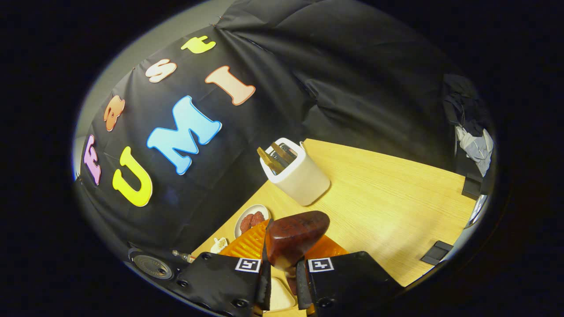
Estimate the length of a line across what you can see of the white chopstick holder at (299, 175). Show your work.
Actual size ~ 11.3 cm
Opposite edges: (274, 184), (310, 157)
Apparent size = sqrt((310 - 274)**2 + (184 - 157)**2) = 45 px
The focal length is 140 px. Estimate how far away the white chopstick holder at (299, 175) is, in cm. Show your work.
Distance = focal length * actual size / apparent size = 140 * 11.3 / 45 = 35.2 cm
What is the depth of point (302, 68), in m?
0.663
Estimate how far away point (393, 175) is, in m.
0.271
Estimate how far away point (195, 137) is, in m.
0.641
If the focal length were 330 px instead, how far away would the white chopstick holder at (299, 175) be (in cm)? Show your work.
Distance = focal length * actual size / apparent size = 330 * 11.3 / 45 = 82.9 cm
